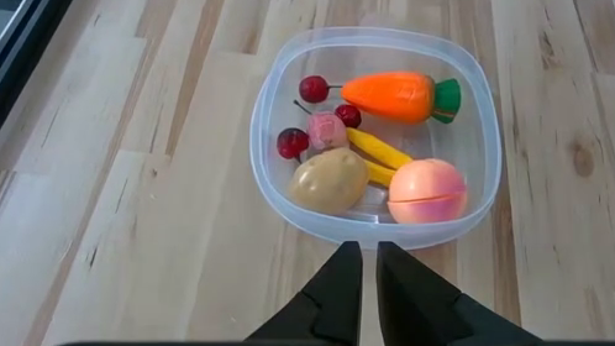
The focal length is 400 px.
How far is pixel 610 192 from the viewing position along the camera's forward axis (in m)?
0.307

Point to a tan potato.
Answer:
(326, 181)

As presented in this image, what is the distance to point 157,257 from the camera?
0.941ft

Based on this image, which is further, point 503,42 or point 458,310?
point 503,42

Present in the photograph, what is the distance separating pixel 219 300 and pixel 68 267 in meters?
0.107

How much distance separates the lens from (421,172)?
0.268 meters

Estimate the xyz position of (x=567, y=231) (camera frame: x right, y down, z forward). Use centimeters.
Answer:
(20.2, 4.5, 29.1)

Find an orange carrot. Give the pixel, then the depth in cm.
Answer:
(400, 94), 30.2 cm

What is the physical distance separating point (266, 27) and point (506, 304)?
318mm

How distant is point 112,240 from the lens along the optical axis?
0.962ft

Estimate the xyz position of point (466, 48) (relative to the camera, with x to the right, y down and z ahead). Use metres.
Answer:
(0.154, -0.120, 0.381)

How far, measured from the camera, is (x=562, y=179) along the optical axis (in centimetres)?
31.3

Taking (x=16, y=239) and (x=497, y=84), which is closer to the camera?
(x=16, y=239)

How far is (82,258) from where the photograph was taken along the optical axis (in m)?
0.287

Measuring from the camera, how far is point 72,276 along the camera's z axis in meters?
0.281

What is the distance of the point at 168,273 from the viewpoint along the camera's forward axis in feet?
0.922

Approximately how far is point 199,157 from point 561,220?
0.948 ft

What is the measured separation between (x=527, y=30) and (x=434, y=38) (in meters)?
0.101

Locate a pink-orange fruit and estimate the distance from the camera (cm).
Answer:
(429, 189), 26.4 cm
